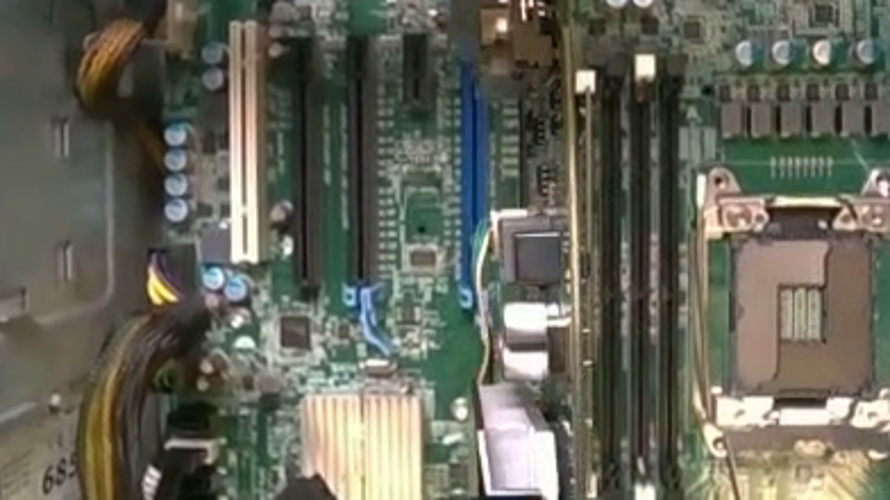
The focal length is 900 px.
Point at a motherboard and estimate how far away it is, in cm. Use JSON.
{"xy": [807, 153], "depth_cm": 31.5}
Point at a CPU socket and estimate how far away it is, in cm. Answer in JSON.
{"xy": [802, 342], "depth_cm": 31.5}
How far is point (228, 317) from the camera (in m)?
0.332
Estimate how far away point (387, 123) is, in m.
0.327
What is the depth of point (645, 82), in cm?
30.7
